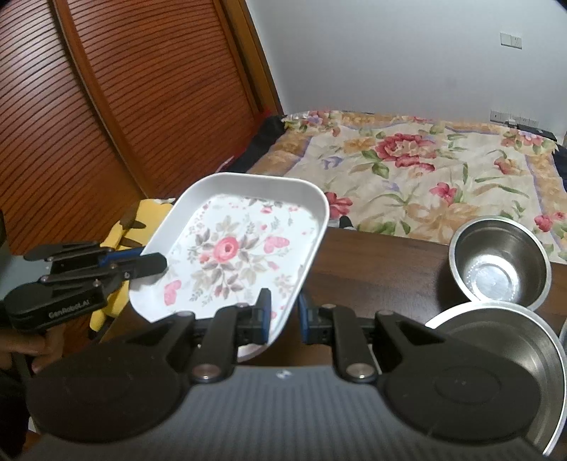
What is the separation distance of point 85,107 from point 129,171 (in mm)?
277

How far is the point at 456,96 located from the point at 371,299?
1841mm

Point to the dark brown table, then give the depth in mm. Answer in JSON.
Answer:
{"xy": [372, 270], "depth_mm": 281}

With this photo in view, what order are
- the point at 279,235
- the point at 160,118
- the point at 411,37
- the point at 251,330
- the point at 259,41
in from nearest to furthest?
the point at 251,330 < the point at 279,235 < the point at 160,118 < the point at 411,37 < the point at 259,41

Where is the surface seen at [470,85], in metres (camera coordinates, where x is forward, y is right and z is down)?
(1.209, 1.255, -1.008)

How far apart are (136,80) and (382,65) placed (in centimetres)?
156.8

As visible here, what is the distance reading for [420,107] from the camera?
153.6 cm

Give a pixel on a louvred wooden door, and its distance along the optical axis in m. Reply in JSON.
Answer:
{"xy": [106, 106], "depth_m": 0.606}

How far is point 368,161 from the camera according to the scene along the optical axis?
0.90m

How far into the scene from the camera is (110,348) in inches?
2.38

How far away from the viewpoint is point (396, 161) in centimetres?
85.6

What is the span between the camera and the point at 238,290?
0.16 meters

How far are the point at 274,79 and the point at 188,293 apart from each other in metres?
2.20

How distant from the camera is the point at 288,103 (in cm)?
204.9

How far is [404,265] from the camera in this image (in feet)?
0.89

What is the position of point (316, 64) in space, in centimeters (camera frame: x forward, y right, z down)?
(167.3, 24.0, -129.3)

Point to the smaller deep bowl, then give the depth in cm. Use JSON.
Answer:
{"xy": [499, 262], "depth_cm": 21.8}

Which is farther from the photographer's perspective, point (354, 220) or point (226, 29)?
point (226, 29)

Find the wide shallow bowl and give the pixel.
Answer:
(508, 334)

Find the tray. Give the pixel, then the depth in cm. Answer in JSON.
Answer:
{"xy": [230, 248], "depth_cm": 18.5}

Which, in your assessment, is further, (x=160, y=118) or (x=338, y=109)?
(x=338, y=109)

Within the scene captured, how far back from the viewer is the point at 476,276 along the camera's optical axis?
8.85 inches
